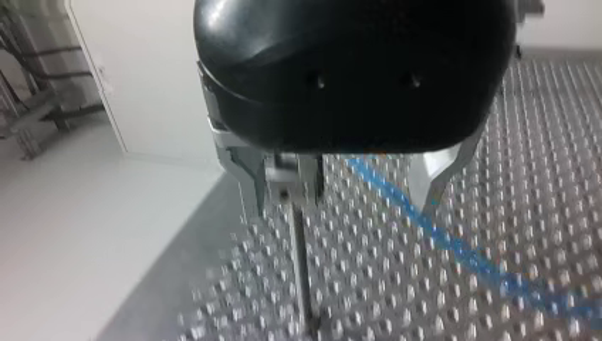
Prompt: how much deeper in the frame is the spot at pixel (209,208) than the clip at (296,186)
Response: 7.1 in

Prompt: how much deeper in the frame is the spot at pixel (100,39) than the spot at pixel (303,247)
Response: 48.2 in

Prompt: how much deeper in the frame is the spot at pixel (24,81) than the spot at pixel (521,208)
Response: 57.2 in

Prompt: Is the separation between the spot at pixel (327,121) and the camera under 2 in?
Response: no

